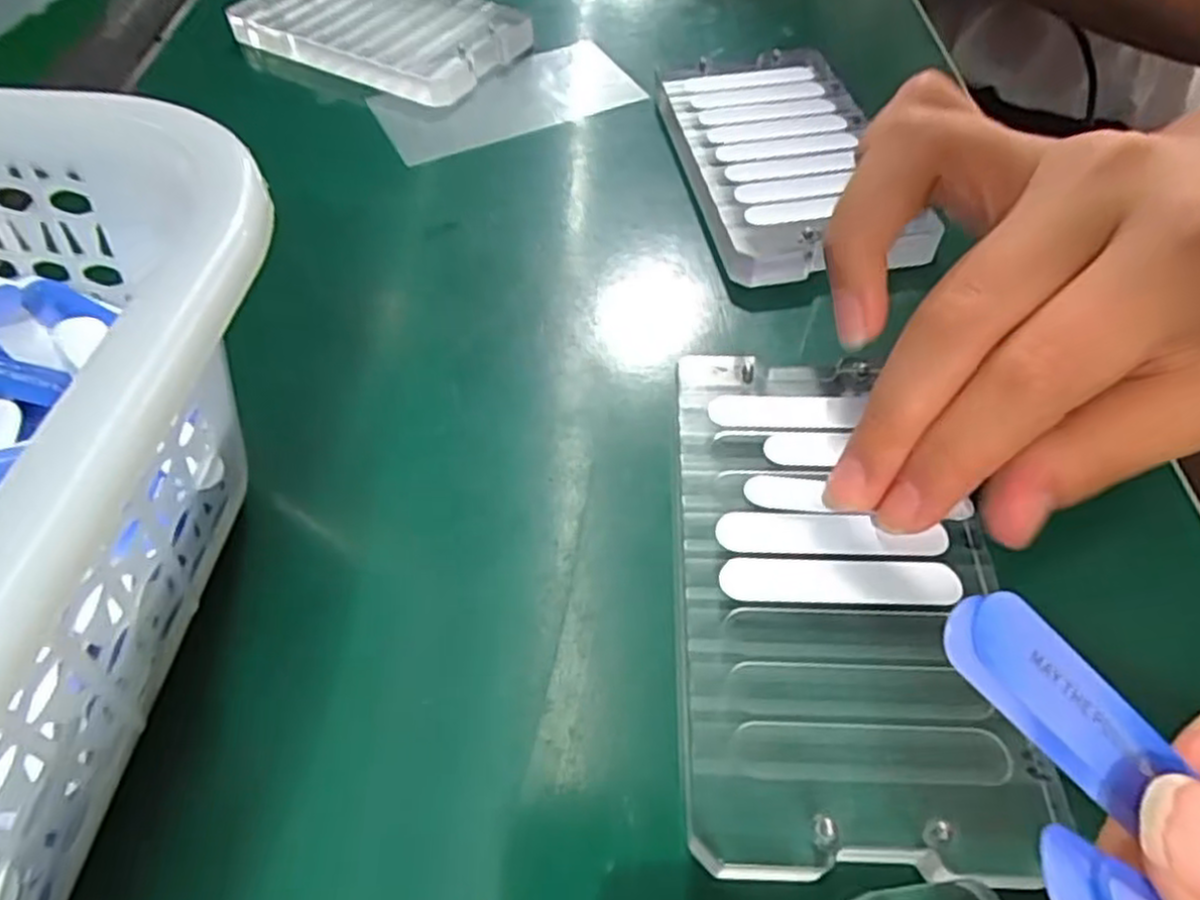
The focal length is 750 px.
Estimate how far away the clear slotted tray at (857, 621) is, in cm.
17.1
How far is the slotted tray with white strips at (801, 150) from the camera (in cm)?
26.6
